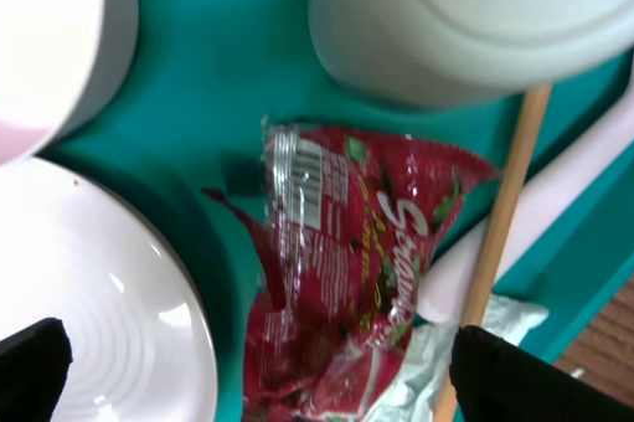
- Hooking the plate at x=5, y=247 and towing it leftward across the picture would take it which way, away from the centre or toward the centre?
- away from the centre
- In an upside-down mirrored copy of this picture, flipped only top to bottom, which half holds the part of the plate at x=5, y=247: right or left?
- left
- If horizontal pixel positions are counted from the image's right edge, is the thin wooden stick at x=537, y=97's value larger or smaller than the gripper's?
- smaller
- As the wrist camera sees it, which direction, left or right, brings the gripper toward contact with the thin wooden stick at x=537, y=97?
- right
